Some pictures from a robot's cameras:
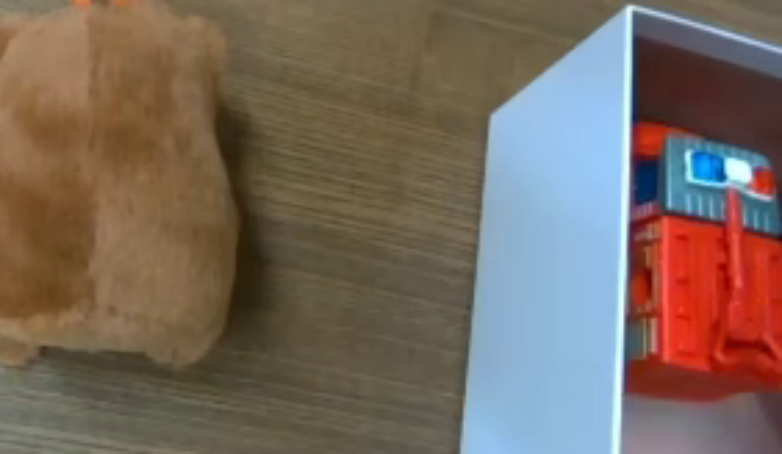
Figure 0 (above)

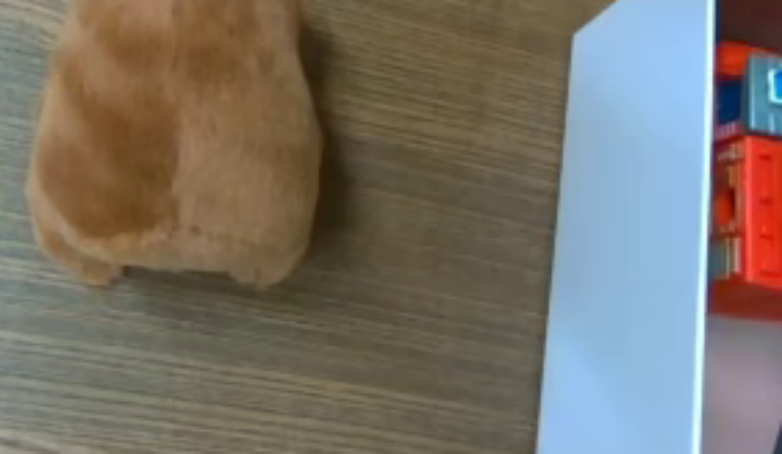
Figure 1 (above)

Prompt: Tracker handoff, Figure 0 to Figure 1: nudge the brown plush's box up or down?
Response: up

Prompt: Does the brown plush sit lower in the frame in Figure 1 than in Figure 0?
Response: no

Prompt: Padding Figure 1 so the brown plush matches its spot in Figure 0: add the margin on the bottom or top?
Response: top

